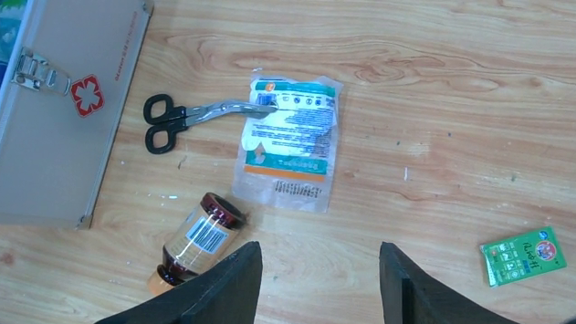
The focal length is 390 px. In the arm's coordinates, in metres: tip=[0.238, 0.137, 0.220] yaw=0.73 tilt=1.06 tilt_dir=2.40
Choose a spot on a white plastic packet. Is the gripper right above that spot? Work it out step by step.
White plastic packet: at (286, 159)
Going straight down, the gripper lands at: (368, 264)
Gap right in the picture ≈ -0.075 m
Gap up in the picture ≈ 0.097 m
Picture right, in the arm's axes = (cos(yaw), sin(yaw)) = (cos(0.73), sin(0.73)) = (0.745, 0.667)
Picture up, in the arm's axes = (-sin(yaw), cos(yaw)) = (-0.667, 0.745)
Move = gap right · picture right + gap up · picture up = -0.075 · (0.745, 0.667) + 0.097 · (-0.667, 0.745) = (-0.121, 0.022) m
Goal = tip + move = (0.238, 0.137) + (-0.121, 0.022) = (0.117, 0.159) m
Length of the move = √((-0.121)² + 0.022²) = 0.123 m
Lined up (within 0.02 m)? 0.123 ≥ 0.02, so no
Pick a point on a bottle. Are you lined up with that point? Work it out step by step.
Bottle: at (192, 252)
Going straight down, the gripper lands at: (368, 264)
Gap right in the picture ≈ -0.146 m
Gap up in the picture ≈ 0.009 m
Picture right, in the arm's axes = (cos(yaw), sin(yaw)) = (cos(0.73), sin(0.73)) = (0.745, 0.667)
Picture up, in the arm's axes = (-sin(yaw), cos(yaw)) = (-0.667, 0.745)
Move = gap right · picture right + gap up · picture up = -0.146 · (0.745, 0.667) + 0.009 · (-0.667, 0.745) = (-0.115, -0.091) m
Goal = tip + move = (0.238, 0.137) + (-0.115, -0.091) = (0.123, 0.046) m
Length of the move = √((-0.115)² + (-0.091)²) = 0.147 m
Lined up (within 0.02 m)? 0.147 ≥ 0.02, so no
